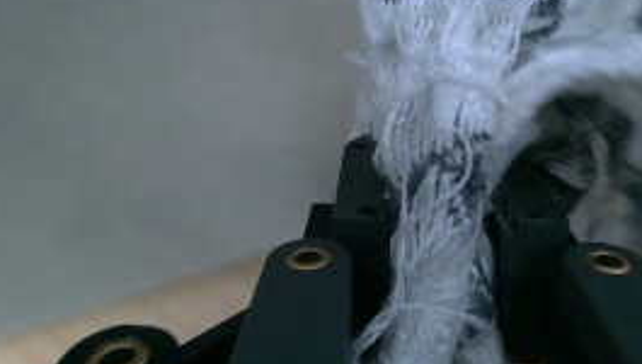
Tell me the distance from the camera to the surface at column 568, row 345. Give it in mm. Roughly is fine. Don't use digits.
Answer:
seventy millimetres
Locate the fluffy white rag with one point.
Answer:
column 500, row 76
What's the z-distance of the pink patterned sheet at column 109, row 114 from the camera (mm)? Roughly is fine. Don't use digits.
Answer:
not in view
